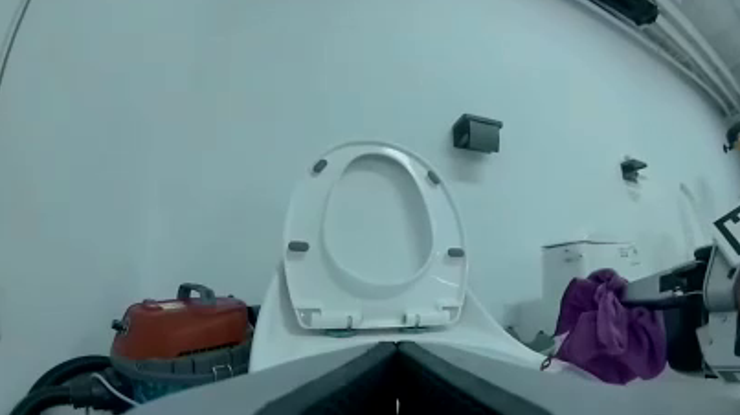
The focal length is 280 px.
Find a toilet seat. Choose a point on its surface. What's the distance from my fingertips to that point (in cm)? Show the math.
Where the fingertips would meet: at (411, 335), depth: about 11.0 cm
Toilet seat: at (375, 239), depth: about 56.6 cm
Ahead = object depth - fingertip depth = 56.6 - 11.0 = 45.6 cm
Right of the fingertips: about -4.3 cm
Down from the fingertips: about 1.2 cm
Distance = sqrt(ahead^2 + right^2 + down^2) = sqrt(45.6^2 + (-4.3)^2 + 1.2^2) = 45.8 cm
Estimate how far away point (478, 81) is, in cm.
117.1
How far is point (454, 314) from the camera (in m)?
0.510
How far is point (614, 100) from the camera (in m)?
1.466
